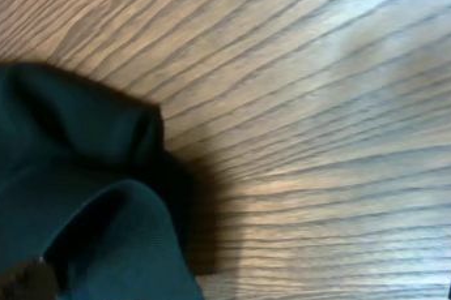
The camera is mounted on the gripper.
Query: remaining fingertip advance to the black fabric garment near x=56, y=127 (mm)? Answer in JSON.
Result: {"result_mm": 169}
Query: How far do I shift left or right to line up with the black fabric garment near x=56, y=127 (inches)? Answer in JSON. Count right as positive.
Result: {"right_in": -4.9}
